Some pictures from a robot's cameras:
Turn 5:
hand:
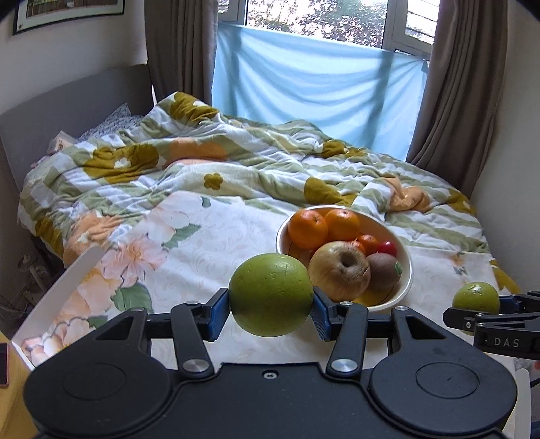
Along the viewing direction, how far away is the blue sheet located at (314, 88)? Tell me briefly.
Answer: 1.287 m, roughly.
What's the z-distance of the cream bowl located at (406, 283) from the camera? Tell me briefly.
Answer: About 0.286 m.
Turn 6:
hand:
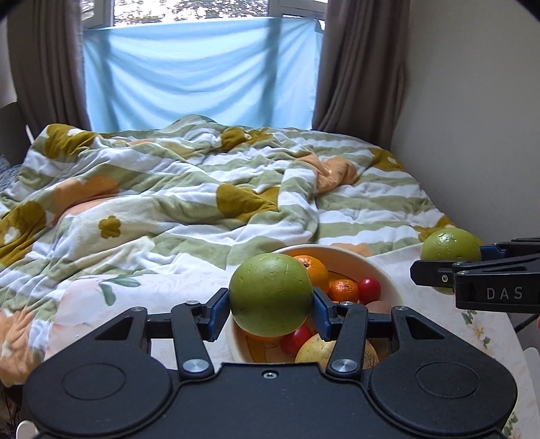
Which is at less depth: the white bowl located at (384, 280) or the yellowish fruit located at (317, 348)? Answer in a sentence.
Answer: It's the yellowish fruit.
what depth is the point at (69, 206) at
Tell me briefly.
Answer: Maybe 0.589 m.
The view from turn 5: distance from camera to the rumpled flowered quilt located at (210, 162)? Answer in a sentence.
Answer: I'd say 0.825 m.
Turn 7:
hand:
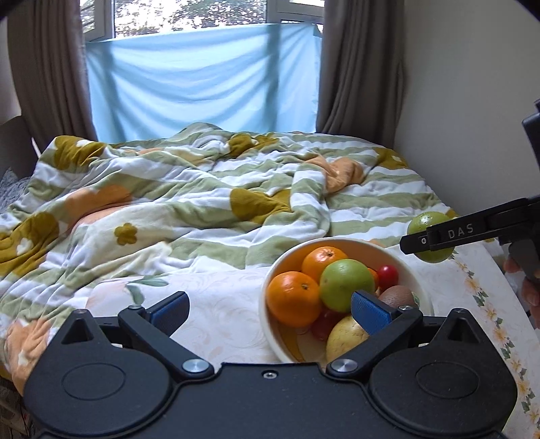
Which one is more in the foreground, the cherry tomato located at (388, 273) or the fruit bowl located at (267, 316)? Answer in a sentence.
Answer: It looks like the fruit bowl is nearer.
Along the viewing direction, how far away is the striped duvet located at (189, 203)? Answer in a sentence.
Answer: It's roughly 0.655 m from the lens.
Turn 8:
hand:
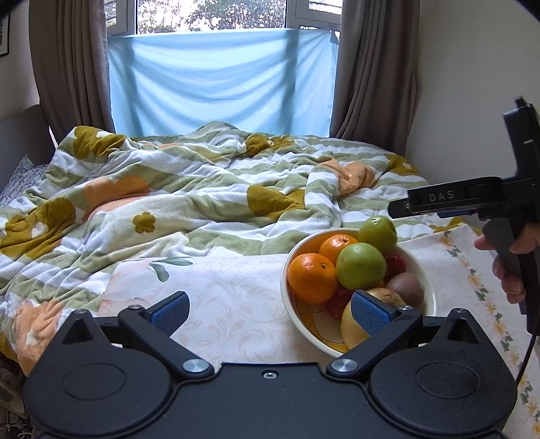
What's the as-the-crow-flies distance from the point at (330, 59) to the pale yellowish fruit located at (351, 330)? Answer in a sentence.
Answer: That's roughly 1.448 m.
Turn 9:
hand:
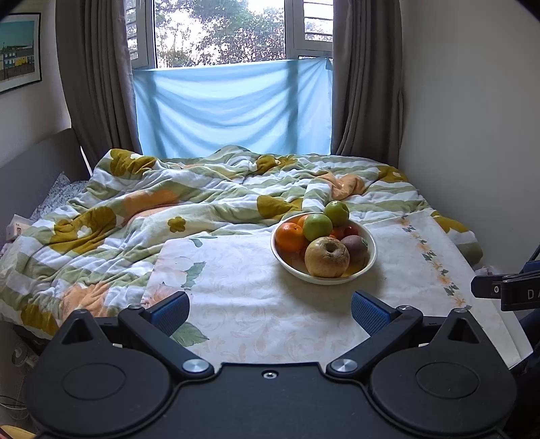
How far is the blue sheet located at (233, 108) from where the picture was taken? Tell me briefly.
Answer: Approximately 1.435 m.
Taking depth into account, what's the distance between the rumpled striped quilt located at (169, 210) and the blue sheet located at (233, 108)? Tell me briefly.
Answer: Close to 0.916 m.
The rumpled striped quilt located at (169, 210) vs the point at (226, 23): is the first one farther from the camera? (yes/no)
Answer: No.
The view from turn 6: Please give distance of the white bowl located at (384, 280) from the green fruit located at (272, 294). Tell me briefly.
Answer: About 0.203 m.
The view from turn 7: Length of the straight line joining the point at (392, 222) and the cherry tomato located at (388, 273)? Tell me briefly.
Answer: Somewhere around 0.416 m.
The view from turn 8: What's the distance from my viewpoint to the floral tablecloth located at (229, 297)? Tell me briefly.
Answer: 0.288 m, roughly.
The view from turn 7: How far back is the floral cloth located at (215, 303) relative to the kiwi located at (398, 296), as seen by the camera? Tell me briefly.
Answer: About 0.046 m further away.
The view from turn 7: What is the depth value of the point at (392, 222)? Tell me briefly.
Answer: Somewhere near 0.632 m.
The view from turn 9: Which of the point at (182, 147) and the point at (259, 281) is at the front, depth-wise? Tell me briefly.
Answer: Looks like the point at (259, 281).
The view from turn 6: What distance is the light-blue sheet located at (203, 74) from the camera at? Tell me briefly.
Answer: Approximately 1.078 m.
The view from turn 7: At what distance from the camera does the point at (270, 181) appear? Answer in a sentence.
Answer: It's roughly 0.805 m from the lens.
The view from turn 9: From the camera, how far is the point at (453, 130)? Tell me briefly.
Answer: 0.842 m.
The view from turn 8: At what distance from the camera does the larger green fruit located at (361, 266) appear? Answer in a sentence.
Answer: I'd estimate 0.235 m.
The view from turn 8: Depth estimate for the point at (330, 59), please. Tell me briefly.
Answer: Roughly 1.135 m.
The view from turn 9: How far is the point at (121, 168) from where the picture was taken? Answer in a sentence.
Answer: It's roughly 0.998 m from the lens.
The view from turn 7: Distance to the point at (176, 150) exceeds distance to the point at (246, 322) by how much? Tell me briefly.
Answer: by 0.603 m
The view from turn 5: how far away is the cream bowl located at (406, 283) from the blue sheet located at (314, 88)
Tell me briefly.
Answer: About 1.372 m.
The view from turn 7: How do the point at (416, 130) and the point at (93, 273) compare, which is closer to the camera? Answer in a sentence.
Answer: That's the point at (93, 273).
